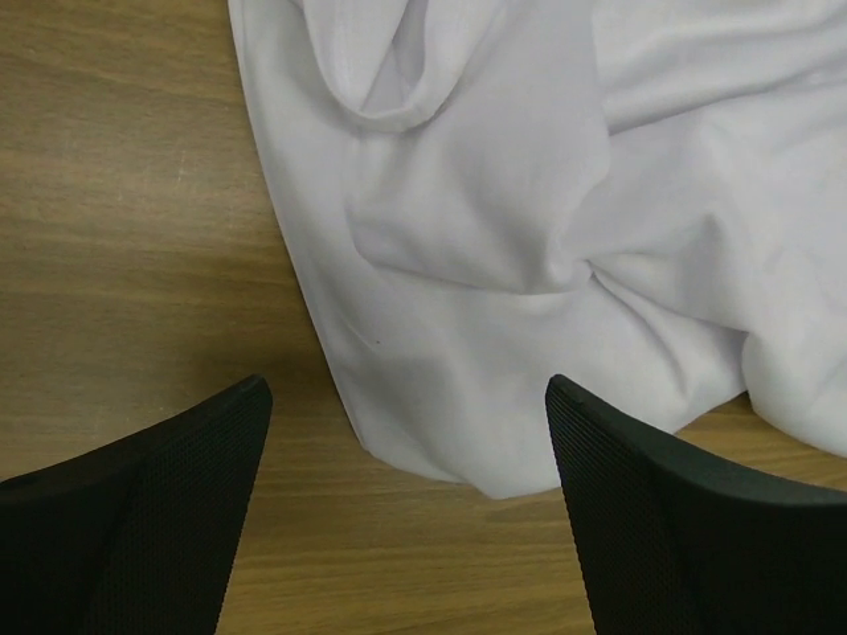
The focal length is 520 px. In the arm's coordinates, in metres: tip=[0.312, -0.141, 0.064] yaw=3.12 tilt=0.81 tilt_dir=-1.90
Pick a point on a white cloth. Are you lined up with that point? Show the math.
White cloth: at (481, 230)
Going straight down, the gripper lands at: (371, 360)
Offset right in the image ≈ 0.033 m
Offset up in the image ≈ 0.047 m
Image right, in the arm's axes = (cos(yaw), sin(yaw)) = (cos(3.12), sin(3.12)) = (-1.000, 0.022)
Image up, in the arm's axes = (-sin(yaw), cos(yaw)) = (-0.022, -1.000)
Move = offset right · image right + offset up · image up = 0.033 · (-1.000, 0.022) + 0.047 · (-0.022, -1.000) = (-0.034, -0.046) m
Goal = tip + move = (0.312, -0.141) + (-0.034, -0.046) = (0.278, -0.187) m
Length of the move = √((-0.034)² + (-0.046)²) = 0.057 m
Lined up (within 0.02 m)? 0.057 ≥ 0.02, so no
